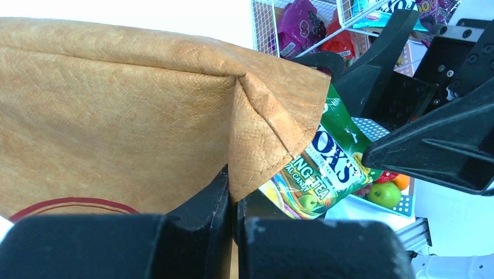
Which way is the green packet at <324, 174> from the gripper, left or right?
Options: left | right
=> right
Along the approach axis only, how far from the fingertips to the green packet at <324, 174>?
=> 6mm
